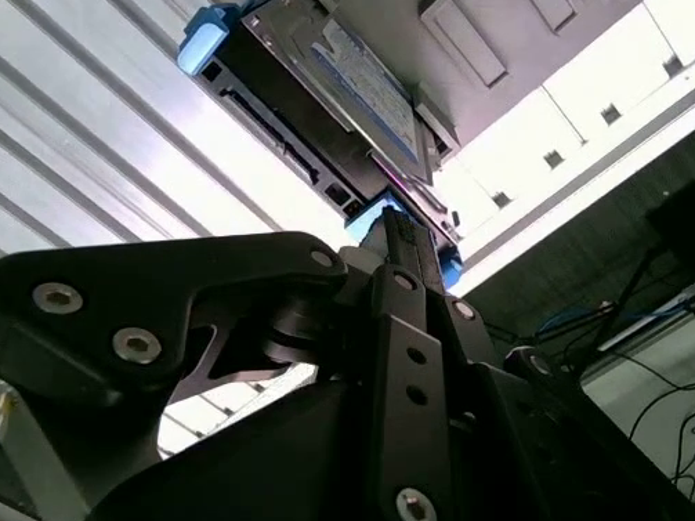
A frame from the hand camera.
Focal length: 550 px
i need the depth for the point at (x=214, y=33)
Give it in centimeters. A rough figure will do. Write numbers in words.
fifteen centimetres
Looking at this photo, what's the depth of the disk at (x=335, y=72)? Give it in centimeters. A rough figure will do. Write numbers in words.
twenty centimetres
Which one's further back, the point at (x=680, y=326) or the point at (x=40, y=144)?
the point at (x=680, y=326)
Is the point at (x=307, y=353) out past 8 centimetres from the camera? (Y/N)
Y
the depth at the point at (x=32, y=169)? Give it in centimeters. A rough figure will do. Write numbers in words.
thirty-five centimetres
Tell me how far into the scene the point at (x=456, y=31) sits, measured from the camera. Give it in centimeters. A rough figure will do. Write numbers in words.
twenty-eight centimetres
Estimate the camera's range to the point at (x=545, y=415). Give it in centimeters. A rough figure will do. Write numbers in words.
nine centimetres
